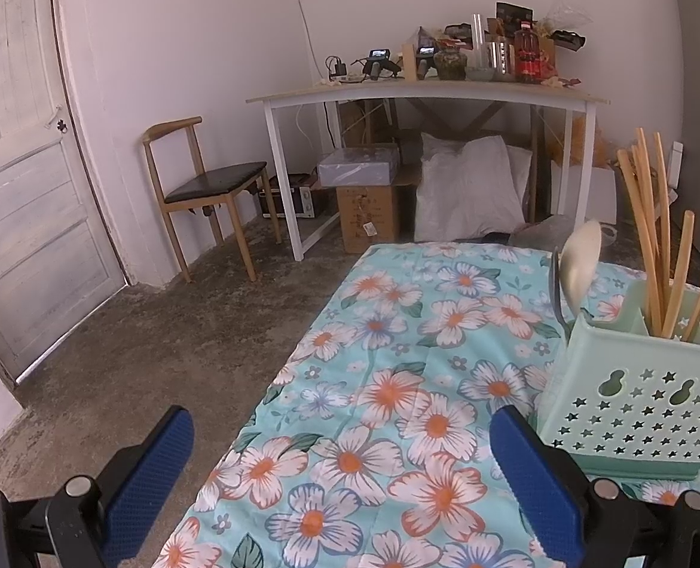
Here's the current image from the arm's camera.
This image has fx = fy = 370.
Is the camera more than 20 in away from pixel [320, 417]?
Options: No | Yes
No
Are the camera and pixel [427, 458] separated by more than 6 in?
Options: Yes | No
Yes
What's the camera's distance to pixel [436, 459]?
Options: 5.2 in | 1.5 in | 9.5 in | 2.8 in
9.5 in
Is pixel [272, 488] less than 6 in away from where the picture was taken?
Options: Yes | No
No
